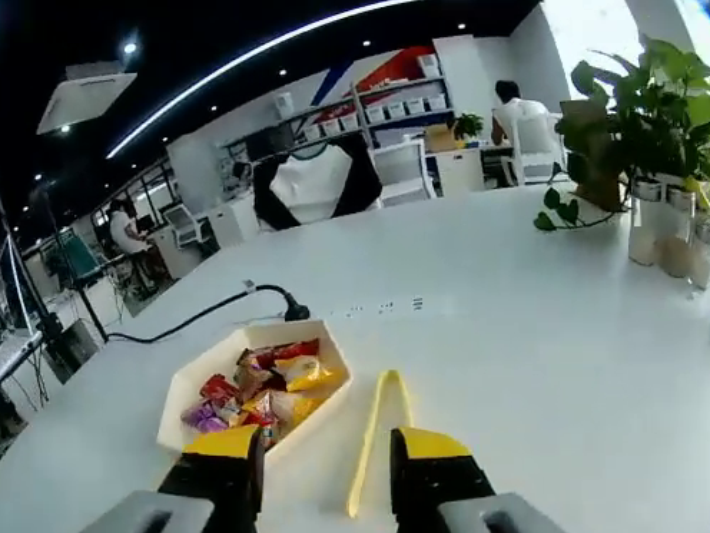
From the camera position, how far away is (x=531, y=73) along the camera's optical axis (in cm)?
311.5

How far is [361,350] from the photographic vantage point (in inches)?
12.52

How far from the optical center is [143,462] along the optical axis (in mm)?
204

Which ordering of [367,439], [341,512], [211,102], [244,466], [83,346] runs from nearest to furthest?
1. [244,466]
2. [341,512]
3. [367,439]
4. [83,346]
5. [211,102]

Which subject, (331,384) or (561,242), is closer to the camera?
(331,384)

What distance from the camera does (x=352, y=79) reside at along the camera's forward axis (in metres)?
4.340

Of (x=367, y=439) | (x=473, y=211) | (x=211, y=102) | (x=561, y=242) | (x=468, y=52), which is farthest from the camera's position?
(x=211, y=102)

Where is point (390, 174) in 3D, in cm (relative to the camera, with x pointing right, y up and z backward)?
(26.7, 68.7, -215.7)

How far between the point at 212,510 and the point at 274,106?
5635 millimetres

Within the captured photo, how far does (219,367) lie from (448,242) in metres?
0.429

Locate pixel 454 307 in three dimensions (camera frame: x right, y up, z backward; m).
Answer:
(0.120, -0.047, -0.345)

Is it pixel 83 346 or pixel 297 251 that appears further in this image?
pixel 83 346

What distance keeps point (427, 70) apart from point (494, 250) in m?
4.533

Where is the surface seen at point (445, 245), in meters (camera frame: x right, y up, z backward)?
(0.164, 0.039, -0.527)

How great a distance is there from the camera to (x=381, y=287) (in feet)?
1.453

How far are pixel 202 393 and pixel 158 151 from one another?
6.072m

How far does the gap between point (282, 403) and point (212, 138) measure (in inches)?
237.96

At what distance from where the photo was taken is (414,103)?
4.015 m

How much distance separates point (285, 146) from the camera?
11.406ft

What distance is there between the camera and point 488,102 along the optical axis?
12.284 feet

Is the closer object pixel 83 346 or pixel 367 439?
pixel 367 439

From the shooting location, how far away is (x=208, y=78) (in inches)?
119.10

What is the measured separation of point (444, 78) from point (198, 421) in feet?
15.983
